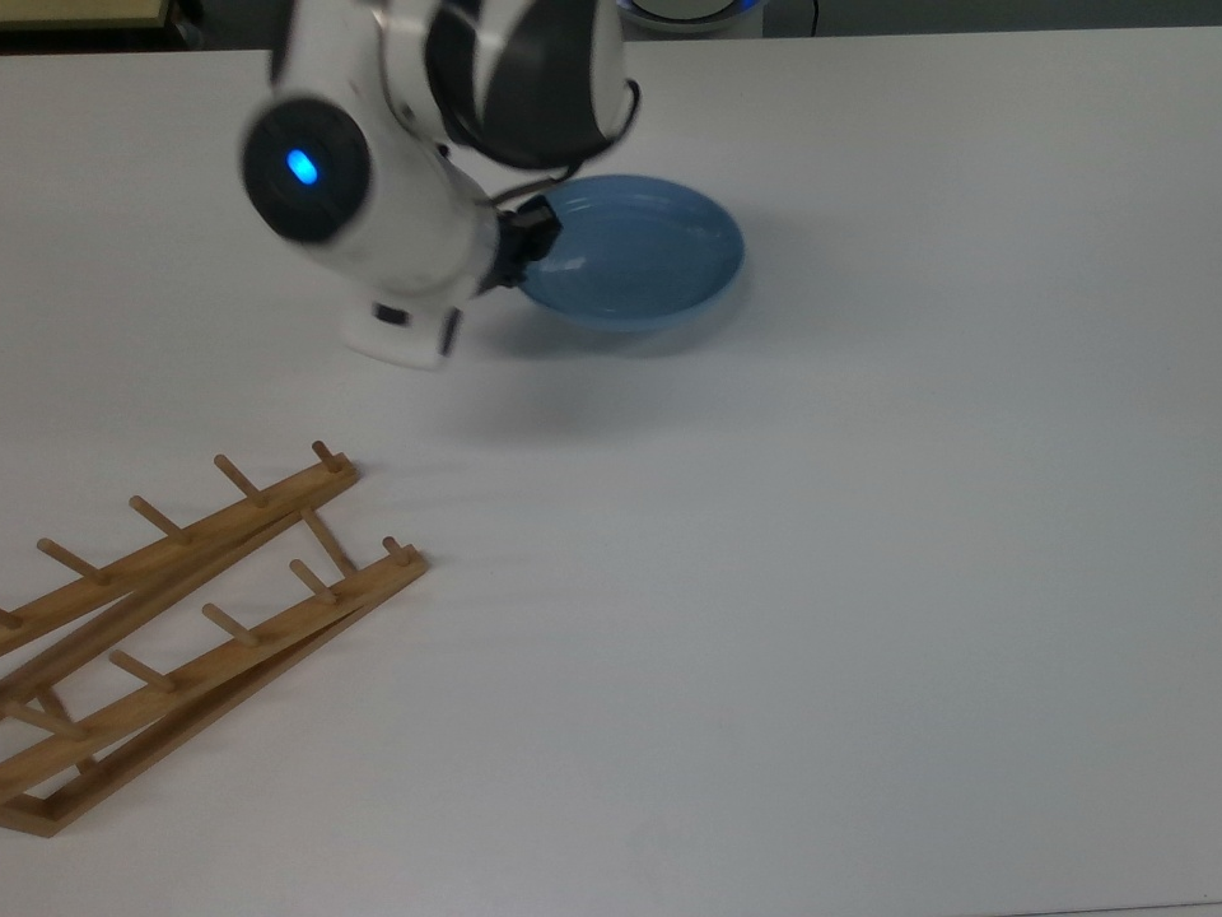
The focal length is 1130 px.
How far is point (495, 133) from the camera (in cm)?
60.4
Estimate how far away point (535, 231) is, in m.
0.826
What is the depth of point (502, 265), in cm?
76.9
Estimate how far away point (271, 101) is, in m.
0.555
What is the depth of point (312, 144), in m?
0.552
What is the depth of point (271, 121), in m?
0.553
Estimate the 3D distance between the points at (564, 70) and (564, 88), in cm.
0.9
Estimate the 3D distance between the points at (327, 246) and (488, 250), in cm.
15.2
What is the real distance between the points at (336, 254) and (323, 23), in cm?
11.7
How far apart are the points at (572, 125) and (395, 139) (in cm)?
9.0
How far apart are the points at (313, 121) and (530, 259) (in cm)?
31.3
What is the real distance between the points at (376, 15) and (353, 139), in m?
0.076
